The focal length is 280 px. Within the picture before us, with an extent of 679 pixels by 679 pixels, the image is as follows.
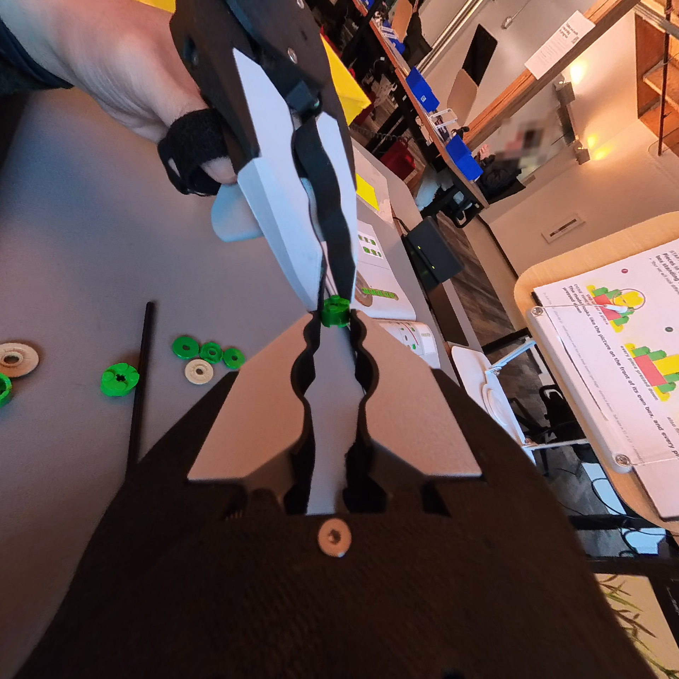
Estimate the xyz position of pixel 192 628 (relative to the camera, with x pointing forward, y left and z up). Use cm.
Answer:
(4.1, 2.1, -4.1)

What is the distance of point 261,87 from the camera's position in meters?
0.114

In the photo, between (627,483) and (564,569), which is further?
(627,483)

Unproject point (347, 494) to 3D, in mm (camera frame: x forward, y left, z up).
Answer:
(226, -6, -123)

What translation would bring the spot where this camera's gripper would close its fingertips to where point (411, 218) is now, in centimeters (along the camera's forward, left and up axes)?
(54.6, -17.7, 28.5)

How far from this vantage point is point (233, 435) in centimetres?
7.3

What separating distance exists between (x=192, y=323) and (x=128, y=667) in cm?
19.2

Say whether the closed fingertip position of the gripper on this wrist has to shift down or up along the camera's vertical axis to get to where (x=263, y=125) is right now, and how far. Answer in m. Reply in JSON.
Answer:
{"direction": "up", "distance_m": 0.071}

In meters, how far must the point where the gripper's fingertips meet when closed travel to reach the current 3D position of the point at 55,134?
0.242

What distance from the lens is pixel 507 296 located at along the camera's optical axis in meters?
4.949

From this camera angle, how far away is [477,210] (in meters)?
2.762

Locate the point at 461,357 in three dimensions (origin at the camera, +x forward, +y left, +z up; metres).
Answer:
(0.501, -0.215, -0.031)

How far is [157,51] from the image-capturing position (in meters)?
0.126

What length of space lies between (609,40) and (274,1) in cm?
717.9

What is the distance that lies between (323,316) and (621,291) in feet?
1.425

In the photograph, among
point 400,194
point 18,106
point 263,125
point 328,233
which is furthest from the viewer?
point 400,194

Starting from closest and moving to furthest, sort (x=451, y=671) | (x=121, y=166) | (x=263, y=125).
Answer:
1. (x=451, y=671)
2. (x=263, y=125)
3. (x=121, y=166)

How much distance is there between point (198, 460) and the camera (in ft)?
0.220

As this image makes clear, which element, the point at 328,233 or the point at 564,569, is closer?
the point at 564,569

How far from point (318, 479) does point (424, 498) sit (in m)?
0.171

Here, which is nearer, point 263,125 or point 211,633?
point 211,633

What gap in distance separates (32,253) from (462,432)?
0.767 ft

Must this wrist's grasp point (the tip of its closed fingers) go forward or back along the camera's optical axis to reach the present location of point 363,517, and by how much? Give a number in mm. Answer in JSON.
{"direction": "back", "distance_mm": 100}

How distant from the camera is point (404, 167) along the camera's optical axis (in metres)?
3.308

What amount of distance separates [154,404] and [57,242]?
4.47 inches

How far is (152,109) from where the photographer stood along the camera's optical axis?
5.28 inches

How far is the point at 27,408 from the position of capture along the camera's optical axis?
132 mm
